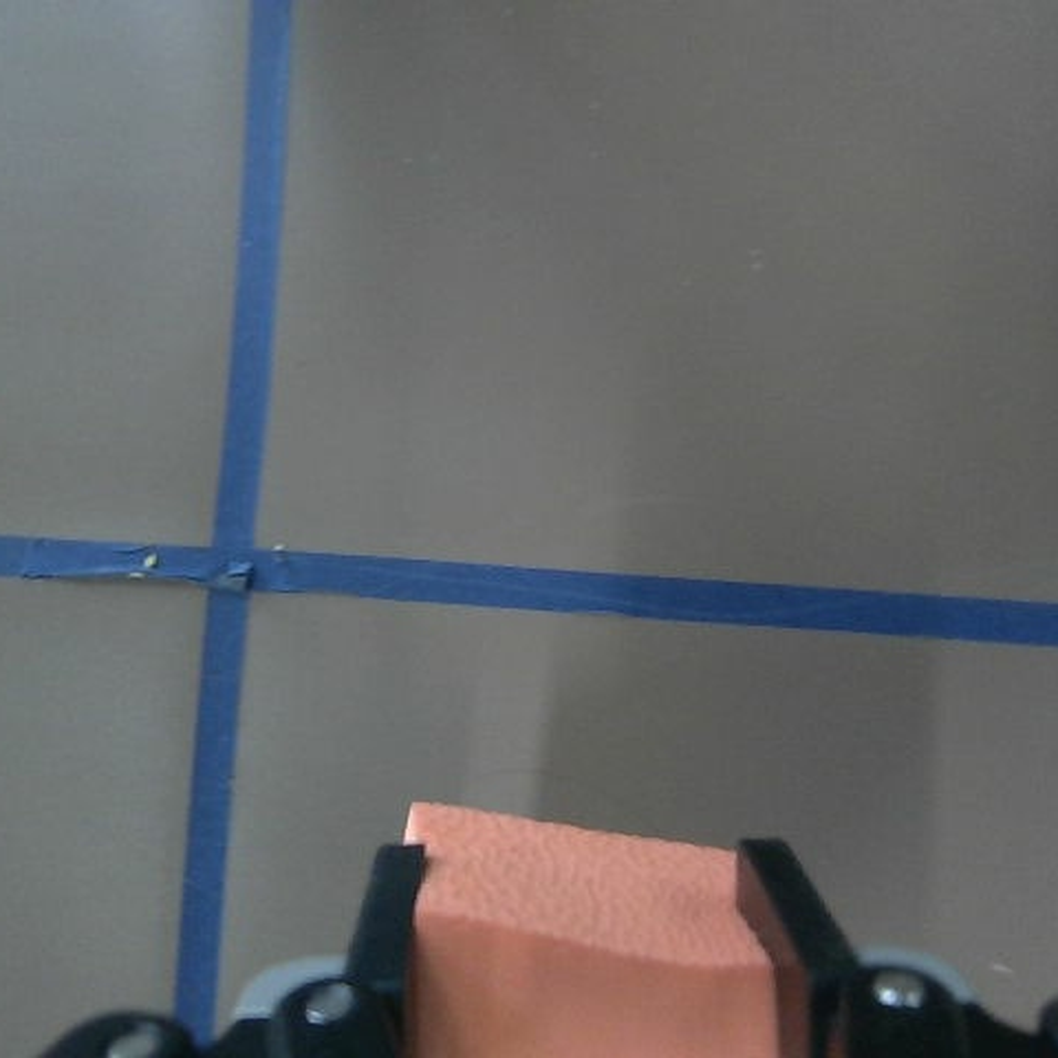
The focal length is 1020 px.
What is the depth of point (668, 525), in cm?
23.0
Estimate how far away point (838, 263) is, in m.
0.231
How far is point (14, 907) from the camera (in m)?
0.232
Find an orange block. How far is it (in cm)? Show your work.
Location: (567, 942)
Edge pixels: (415, 931), (750, 931)
Size in pixels = 750 - 415 = 335 px
Actual size ≈ 4.4 cm
Distance = focal length · actual size / size in pixels = 1020 · 4.4 / 335 = 13.4 cm
